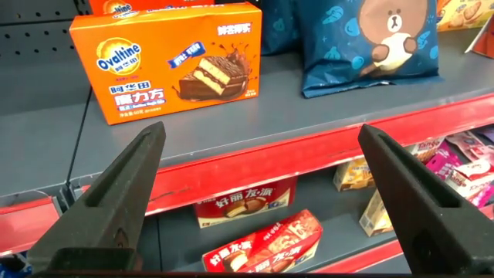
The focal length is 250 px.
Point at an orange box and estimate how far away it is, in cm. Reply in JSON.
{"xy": [167, 62], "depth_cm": 25.5}
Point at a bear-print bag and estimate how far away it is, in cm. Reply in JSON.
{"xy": [370, 42], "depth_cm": 29.7}
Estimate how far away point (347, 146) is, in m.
0.289
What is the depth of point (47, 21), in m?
0.366
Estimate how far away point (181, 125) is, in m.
0.277
